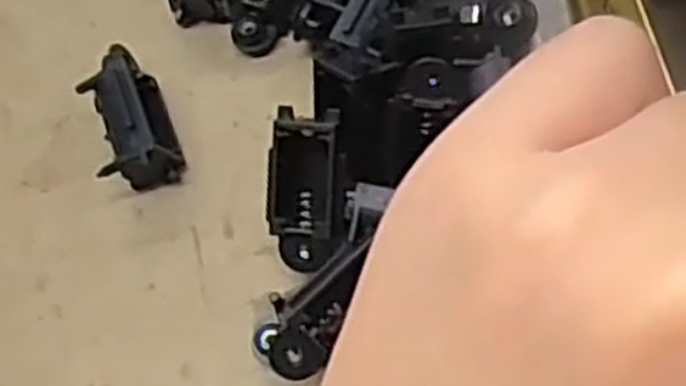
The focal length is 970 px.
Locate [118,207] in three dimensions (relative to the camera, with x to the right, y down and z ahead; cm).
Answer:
(-5.4, 0.3, 25.2)

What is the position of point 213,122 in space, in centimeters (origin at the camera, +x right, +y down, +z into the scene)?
(-3.2, -1.8, 25.5)

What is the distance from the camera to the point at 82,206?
25.4 cm

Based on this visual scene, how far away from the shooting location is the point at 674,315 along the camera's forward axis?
0.090m

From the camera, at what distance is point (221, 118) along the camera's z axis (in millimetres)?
254

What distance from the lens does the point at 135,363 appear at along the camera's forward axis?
239 mm

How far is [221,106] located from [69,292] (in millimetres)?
57

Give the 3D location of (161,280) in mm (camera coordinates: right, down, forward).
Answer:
(-42, 20, 243)

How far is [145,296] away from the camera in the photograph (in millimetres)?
243

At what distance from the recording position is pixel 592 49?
0.415ft

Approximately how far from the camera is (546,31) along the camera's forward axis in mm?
230

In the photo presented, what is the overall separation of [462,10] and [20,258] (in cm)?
12.1

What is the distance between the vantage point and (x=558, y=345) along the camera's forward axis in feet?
0.320

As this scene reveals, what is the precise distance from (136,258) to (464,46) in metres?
0.093

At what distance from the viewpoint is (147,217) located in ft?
0.816

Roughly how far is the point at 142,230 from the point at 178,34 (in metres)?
0.054

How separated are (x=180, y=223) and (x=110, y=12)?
0.065m

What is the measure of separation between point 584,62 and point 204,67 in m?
0.152
